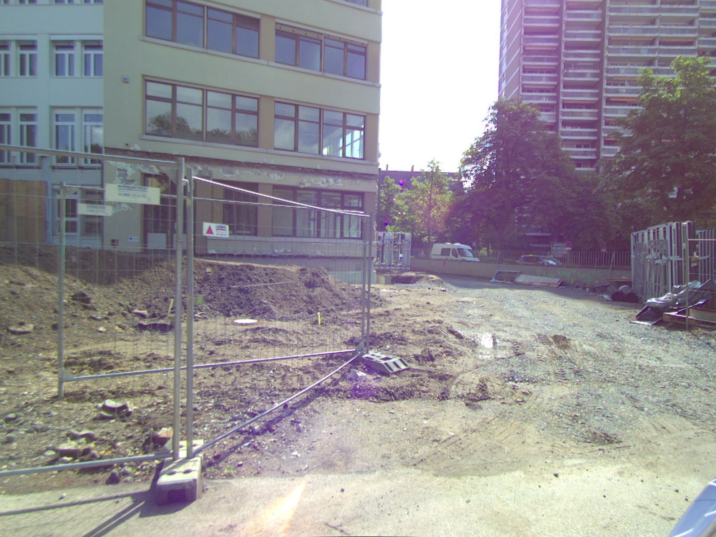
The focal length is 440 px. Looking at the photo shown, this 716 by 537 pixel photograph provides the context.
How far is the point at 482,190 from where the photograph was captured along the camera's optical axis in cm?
3176

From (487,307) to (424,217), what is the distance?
28.6 meters

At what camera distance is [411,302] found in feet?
45.2

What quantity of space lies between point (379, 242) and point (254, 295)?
1781 cm

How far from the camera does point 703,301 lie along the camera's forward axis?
9.72 meters

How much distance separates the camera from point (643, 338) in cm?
869

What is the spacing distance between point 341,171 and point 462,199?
12.6 meters

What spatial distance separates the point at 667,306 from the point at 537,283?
1411 cm

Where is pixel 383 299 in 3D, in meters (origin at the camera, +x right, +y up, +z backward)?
(0.78, -0.91, -13.58)

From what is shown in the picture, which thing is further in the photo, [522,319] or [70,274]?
[522,319]

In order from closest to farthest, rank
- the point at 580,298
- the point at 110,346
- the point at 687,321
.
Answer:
the point at 110,346, the point at 687,321, the point at 580,298

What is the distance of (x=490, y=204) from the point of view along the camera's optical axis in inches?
1231

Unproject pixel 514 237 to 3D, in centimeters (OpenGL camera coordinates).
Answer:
(2239, 419, -6288)

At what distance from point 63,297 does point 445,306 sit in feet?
30.4

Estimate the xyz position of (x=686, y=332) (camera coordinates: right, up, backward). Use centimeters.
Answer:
(695, -130, -928)

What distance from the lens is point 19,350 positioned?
581 cm

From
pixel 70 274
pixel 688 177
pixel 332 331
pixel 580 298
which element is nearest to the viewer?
pixel 332 331

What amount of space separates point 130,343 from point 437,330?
209 inches

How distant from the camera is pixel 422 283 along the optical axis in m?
20.9

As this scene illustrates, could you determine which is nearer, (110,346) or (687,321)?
(110,346)

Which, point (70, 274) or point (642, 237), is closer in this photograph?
point (70, 274)

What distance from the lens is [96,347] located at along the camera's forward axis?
19.9 ft

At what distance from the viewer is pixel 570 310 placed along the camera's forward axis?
12648 mm
